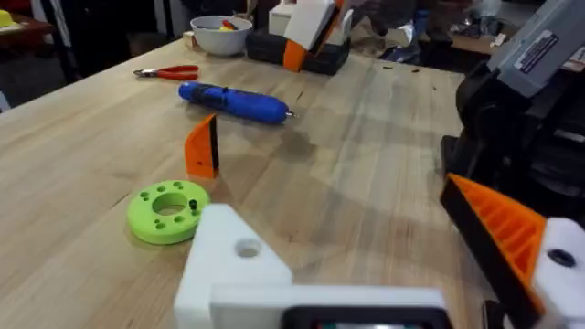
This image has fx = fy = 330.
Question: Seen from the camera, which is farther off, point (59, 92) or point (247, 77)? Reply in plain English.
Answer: I think point (247, 77).

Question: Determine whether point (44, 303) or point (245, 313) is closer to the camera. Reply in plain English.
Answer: Point (245, 313), by the look of it.

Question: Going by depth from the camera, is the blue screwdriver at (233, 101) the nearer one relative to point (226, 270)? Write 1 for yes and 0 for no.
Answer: 0

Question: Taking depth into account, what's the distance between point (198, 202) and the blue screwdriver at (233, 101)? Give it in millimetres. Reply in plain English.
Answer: I get 244 mm.

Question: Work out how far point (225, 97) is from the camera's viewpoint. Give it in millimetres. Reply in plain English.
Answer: 577 mm.

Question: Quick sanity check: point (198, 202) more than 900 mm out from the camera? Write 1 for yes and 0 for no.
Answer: 0

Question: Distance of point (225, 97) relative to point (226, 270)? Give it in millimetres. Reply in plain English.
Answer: roughly 491 mm

